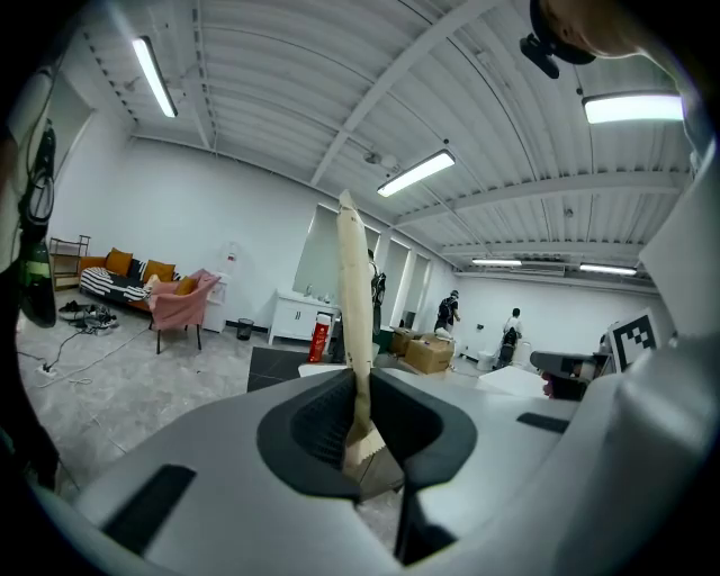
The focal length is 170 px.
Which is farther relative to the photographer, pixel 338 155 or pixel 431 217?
pixel 431 217

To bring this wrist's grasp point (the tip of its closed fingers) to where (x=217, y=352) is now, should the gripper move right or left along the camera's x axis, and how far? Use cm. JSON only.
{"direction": "left", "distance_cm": 163.9}

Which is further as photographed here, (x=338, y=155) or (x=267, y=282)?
(x=267, y=282)

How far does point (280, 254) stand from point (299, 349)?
156.4 centimetres

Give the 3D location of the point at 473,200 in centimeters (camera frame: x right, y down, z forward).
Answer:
(162.2, -125.5, 202.6)

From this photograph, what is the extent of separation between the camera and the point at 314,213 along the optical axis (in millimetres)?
2879

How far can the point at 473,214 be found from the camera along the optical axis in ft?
8.119

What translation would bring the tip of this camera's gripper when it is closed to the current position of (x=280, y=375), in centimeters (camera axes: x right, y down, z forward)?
(-28.7, 25.4, 41.6)

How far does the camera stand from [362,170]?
2.249 metres

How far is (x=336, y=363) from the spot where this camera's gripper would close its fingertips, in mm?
727

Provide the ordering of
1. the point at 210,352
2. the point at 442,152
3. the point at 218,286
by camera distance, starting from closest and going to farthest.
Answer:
the point at 442,152, the point at 210,352, the point at 218,286

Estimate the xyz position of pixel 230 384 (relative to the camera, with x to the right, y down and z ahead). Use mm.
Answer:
(-1163, 864, 1177)

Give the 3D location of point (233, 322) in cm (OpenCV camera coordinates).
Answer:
(-204.1, 55.8, 233.8)

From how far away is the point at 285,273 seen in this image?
8.951 feet

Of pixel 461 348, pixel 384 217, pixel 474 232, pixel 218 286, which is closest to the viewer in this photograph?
pixel 218 286

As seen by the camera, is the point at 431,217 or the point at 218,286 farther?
the point at 431,217

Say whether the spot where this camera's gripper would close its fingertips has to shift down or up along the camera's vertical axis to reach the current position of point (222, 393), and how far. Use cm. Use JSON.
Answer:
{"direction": "down", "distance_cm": 81.7}

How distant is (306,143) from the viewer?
184.5 centimetres

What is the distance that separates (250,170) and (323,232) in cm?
169.3

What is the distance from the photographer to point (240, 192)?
7.182ft

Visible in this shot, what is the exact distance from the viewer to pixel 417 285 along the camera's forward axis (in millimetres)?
4577

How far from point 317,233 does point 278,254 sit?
81.4cm

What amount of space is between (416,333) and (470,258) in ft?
9.005

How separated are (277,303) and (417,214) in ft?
9.400

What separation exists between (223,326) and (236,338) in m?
0.289

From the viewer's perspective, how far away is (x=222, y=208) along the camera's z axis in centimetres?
208.4

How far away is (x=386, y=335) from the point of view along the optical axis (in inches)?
129.52
